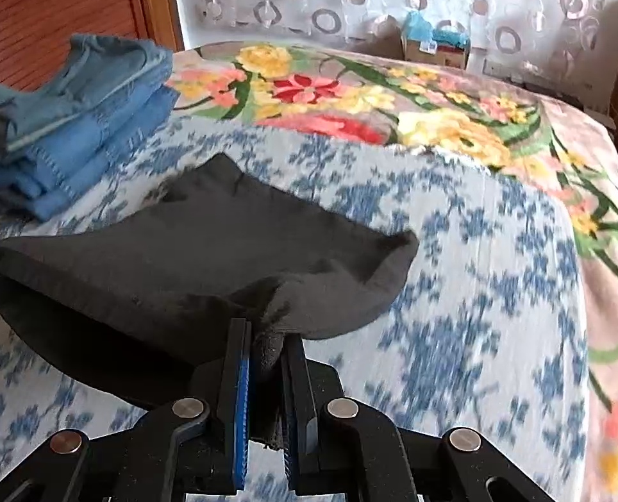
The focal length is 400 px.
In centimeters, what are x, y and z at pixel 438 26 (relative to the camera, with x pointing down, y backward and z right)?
(-108.0, -168.3, 66.3)

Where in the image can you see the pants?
[215, 252]

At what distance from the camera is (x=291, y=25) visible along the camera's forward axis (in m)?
1.906

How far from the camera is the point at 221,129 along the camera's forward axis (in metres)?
0.461

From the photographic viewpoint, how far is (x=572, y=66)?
4.929 feet

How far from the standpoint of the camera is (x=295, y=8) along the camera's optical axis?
5.997 ft

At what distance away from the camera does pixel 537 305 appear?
0.356 meters

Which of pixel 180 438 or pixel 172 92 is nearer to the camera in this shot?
pixel 180 438

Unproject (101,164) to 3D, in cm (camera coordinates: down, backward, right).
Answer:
(-9.6, -39.5, -22.7)

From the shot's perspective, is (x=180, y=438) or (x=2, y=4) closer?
(x=180, y=438)

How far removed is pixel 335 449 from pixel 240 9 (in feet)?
7.603

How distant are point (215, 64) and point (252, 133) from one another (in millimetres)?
928

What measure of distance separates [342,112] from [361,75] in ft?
0.866

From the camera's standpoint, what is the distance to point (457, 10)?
1.588 meters

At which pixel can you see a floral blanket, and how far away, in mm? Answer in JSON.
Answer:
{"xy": [395, 104], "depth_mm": 1082}

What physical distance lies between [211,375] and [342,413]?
0.114ft

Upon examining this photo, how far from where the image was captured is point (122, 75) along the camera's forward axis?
390mm

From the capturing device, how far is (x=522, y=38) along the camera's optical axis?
1533 mm
